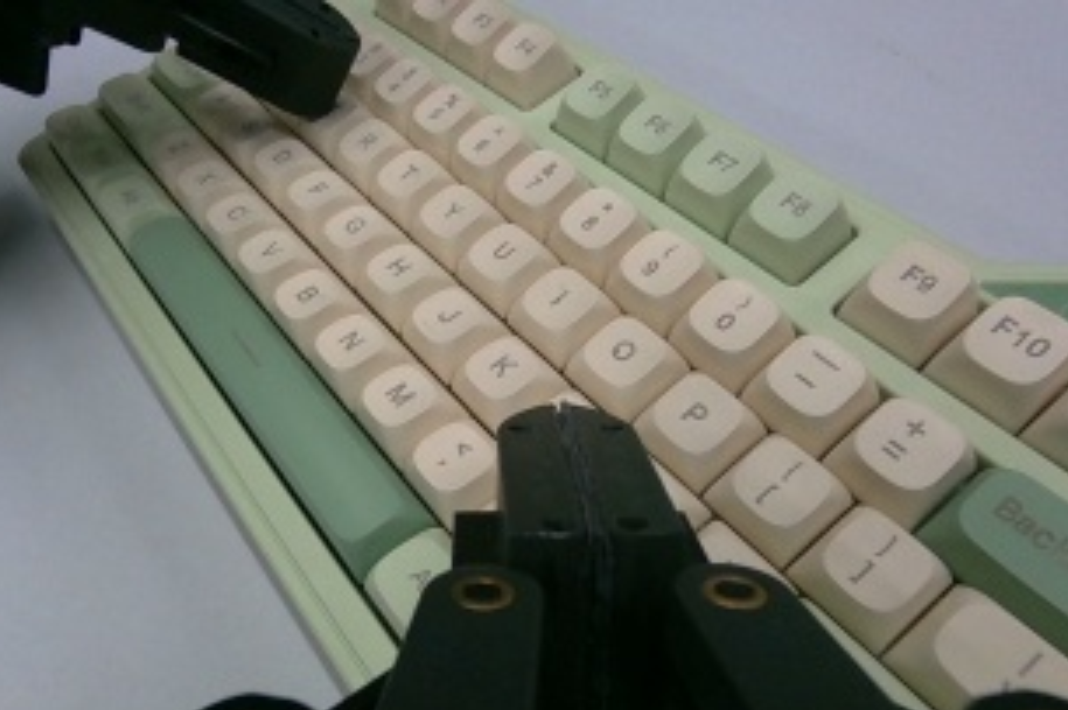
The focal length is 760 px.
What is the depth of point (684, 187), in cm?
16.3
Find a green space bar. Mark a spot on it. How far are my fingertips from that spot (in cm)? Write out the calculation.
Where the fingertips would meet: pixel (552, 463), depth ≈ 11.2 cm
Green space bar: pixel (365, 515), depth ≈ 14.0 cm
Forward = object depth - fingertip depth = 14.0 - 11.2 = 2.8 cm
Right of the fingertips ≈ -3.2 cm
Down from the fingertips ≈ 1.1 cm
Straight-line distance = sqrt(forward^2 + right^2 + down^2) = sqrt(2.8^2 + (-3.2)^2 + 1.1^2) = 4.4 cm
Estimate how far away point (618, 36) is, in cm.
25.8
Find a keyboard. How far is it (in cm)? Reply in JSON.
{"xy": [933, 421], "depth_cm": 12.4}
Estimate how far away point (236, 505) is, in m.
0.154
